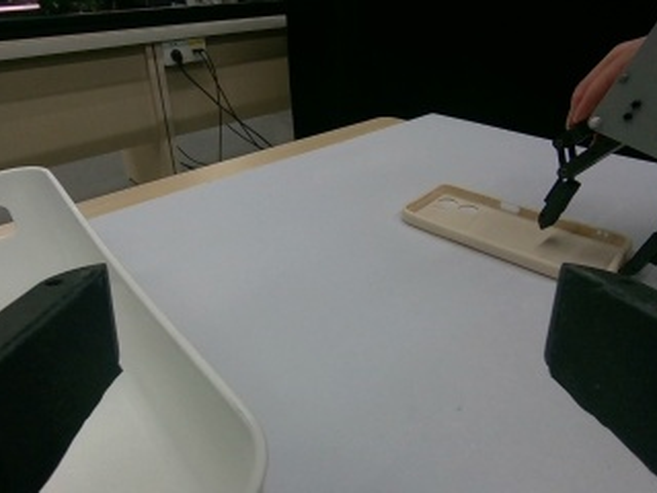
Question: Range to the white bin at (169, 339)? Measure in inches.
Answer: ~5.8 in

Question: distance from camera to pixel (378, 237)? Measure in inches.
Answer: ~15.1 in

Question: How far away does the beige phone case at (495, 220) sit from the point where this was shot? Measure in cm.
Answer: ~41.0 cm

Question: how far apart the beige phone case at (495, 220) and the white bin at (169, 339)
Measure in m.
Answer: ~0.336 m

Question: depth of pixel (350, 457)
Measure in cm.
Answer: ~20.9 cm

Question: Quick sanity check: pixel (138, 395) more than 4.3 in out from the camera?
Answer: Yes

